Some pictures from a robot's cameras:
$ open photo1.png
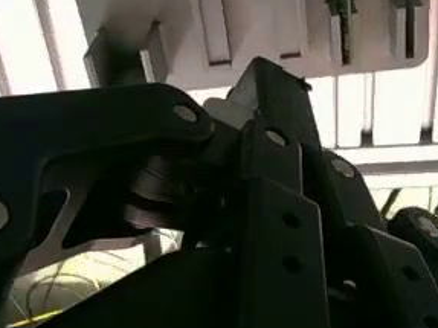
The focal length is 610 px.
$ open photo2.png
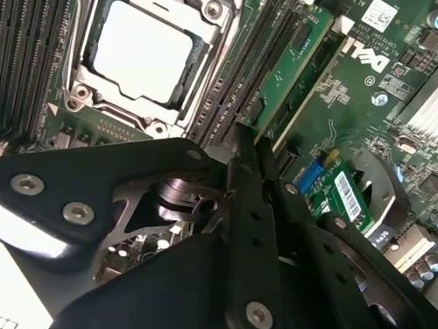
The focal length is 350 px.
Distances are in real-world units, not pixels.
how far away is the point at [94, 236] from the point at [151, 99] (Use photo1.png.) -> 2.7 centimeters
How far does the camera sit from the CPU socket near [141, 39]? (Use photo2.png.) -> 17.2 centimeters
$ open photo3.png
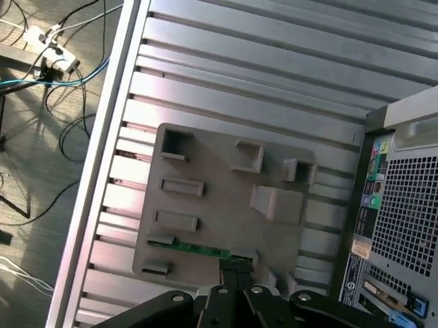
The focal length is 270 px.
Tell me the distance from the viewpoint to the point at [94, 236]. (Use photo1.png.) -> 11.0 centimeters
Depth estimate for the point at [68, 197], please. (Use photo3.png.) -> 117.9 centimeters
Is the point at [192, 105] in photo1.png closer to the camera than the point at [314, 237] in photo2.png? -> No
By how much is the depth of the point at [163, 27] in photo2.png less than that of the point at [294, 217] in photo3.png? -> 6.1 centimeters
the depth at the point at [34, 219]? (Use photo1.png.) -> 7.9 centimeters
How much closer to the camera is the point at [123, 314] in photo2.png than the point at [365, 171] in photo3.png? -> 29.5 centimeters
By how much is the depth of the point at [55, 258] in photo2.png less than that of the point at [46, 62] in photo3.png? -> 108.0 centimeters
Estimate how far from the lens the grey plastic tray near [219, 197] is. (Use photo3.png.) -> 36.4 centimeters
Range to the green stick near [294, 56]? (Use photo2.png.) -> 16.1 centimeters
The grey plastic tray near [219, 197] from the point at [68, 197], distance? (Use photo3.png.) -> 105.2 centimeters
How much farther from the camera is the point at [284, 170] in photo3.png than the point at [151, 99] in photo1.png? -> 24.8 centimeters
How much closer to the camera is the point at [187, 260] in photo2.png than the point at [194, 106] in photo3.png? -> 29.3 centimeters
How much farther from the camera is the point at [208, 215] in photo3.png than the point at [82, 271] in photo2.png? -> 28.9 centimeters
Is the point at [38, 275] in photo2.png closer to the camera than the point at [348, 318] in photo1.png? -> Yes
